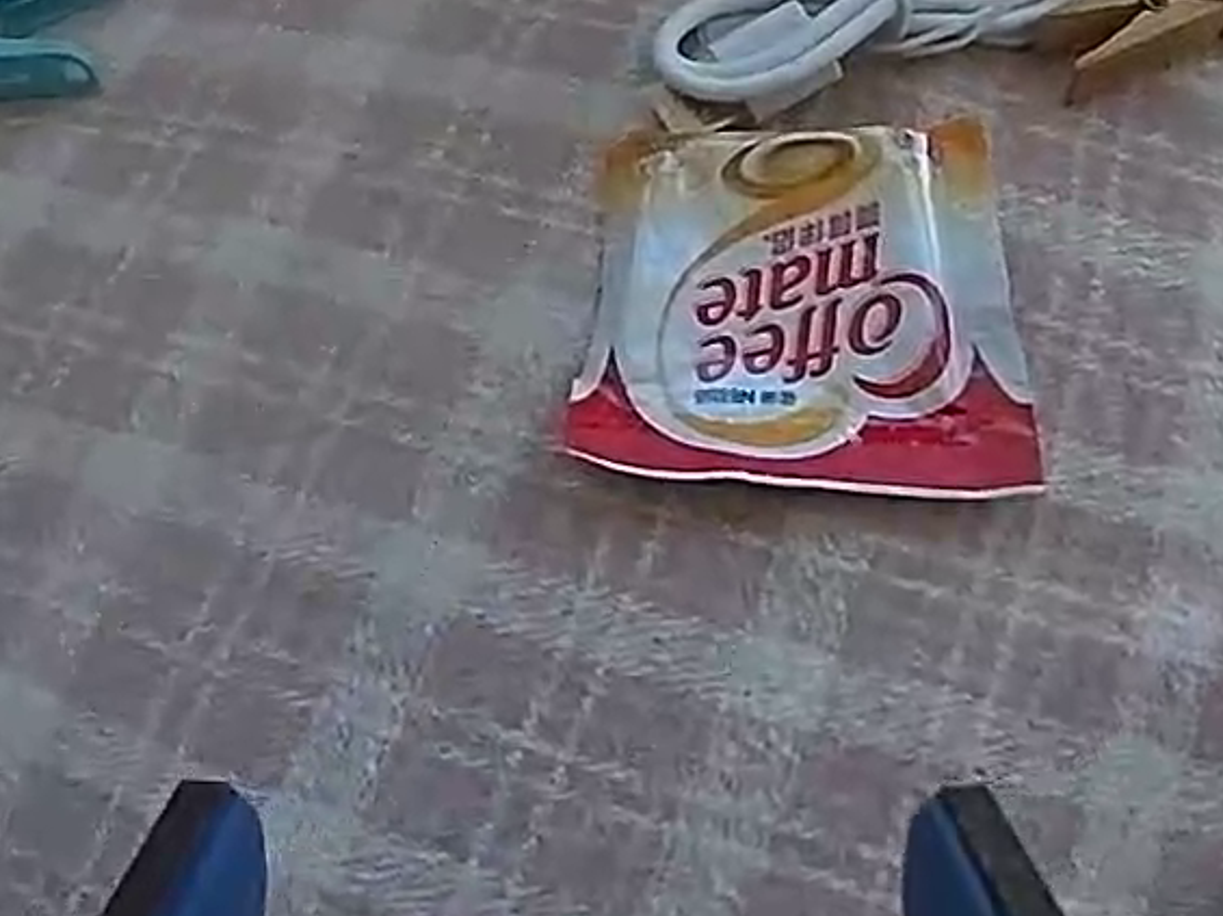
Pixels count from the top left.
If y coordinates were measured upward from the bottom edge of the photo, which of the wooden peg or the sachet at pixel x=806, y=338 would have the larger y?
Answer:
the wooden peg
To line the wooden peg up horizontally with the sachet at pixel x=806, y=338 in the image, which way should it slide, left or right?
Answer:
left
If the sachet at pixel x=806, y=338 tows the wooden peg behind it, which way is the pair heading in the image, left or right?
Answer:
left
